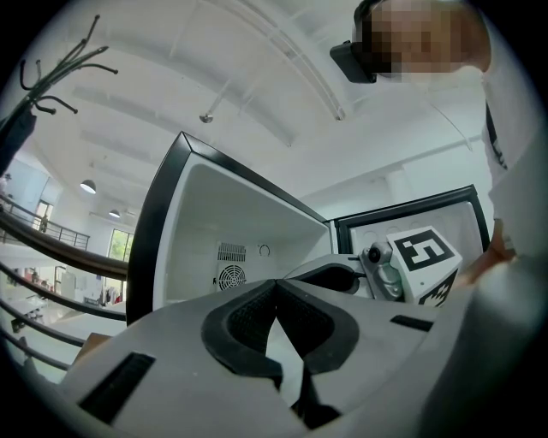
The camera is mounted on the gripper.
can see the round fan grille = true
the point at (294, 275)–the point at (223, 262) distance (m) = 0.263
